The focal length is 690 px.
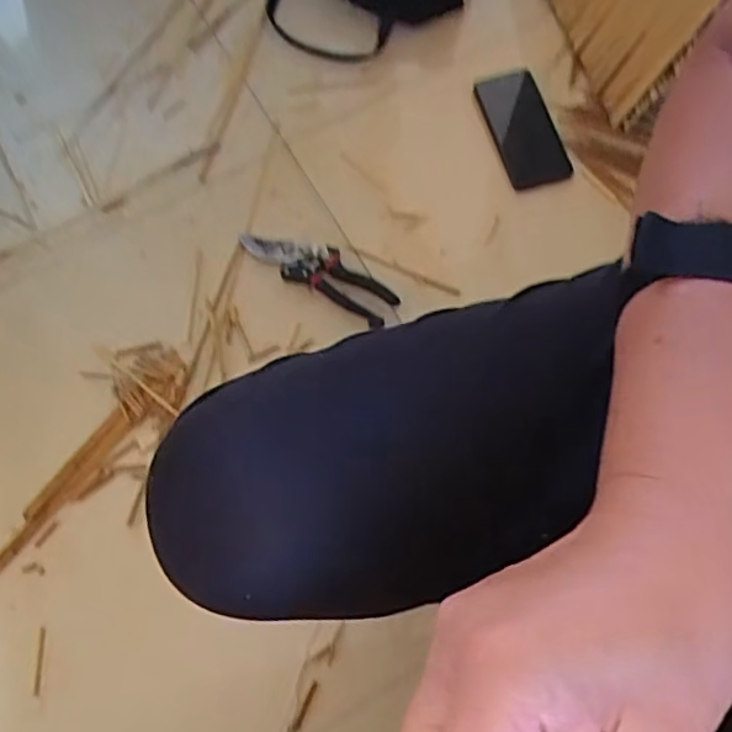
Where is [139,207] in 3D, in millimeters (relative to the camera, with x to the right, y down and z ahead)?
(-276, -193, 842)

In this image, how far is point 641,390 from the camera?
0.23m

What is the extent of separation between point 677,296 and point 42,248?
78.0 cm

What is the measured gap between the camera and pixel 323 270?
81.0cm

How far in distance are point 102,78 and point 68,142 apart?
0.12 metres

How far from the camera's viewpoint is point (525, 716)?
17.5 centimetres

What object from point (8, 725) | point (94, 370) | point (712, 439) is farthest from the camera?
point (94, 370)

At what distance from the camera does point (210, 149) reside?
853 millimetres

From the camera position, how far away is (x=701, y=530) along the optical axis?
7.84 inches

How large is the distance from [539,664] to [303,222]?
722mm

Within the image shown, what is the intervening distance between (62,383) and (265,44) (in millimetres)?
498

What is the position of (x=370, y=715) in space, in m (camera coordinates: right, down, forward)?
(0.004, 0.346, 0.685)

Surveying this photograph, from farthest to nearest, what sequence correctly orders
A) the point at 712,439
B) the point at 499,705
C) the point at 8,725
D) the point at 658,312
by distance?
the point at 8,725, the point at 658,312, the point at 712,439, the point at 499,705

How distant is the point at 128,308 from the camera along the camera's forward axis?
0.84 meters

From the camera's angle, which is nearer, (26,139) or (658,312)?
(658,312)

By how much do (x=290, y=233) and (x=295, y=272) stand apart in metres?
0.07

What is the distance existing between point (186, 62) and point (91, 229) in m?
0.25

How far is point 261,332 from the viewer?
0.79m

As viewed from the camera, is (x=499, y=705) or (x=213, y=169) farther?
(x=213, y=169)

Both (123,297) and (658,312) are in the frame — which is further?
(123,297)

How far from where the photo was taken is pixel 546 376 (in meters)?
0.34

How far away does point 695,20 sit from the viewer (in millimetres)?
785

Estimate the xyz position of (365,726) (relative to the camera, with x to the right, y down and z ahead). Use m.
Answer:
(-0.001, 0.356, 0.682)
